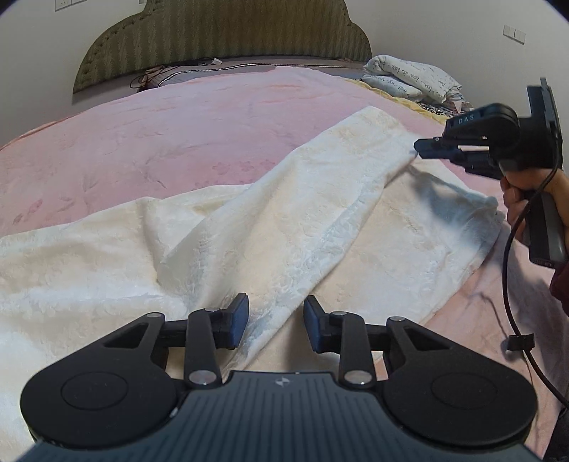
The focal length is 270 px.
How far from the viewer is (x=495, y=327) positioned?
0.495 feet

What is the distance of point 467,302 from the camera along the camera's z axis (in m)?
0.169

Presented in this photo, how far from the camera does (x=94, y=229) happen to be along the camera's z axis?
0.572 feet

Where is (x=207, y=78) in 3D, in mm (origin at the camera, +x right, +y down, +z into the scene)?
(-193, -417, 580)

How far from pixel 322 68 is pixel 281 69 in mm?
657

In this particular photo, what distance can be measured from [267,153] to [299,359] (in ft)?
0.786

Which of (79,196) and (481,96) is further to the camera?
(481,96)

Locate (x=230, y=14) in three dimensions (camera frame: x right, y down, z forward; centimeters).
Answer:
(-27.1, -120.8, 102.6)

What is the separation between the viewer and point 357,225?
19.8cm

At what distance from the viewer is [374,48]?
5.501 feet

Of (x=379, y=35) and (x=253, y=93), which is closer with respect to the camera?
(x=253, y=93)

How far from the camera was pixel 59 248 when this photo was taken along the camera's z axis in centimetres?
15.1

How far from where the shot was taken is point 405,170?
0.894ft

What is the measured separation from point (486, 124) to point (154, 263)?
0.307 meters

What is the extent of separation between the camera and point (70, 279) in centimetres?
14.1

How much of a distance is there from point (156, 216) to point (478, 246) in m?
0.297

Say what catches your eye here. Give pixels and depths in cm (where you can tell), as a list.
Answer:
- pink bed (160,142): 31.5 cm
- pants (285,227)

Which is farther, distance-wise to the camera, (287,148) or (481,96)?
(481,96)
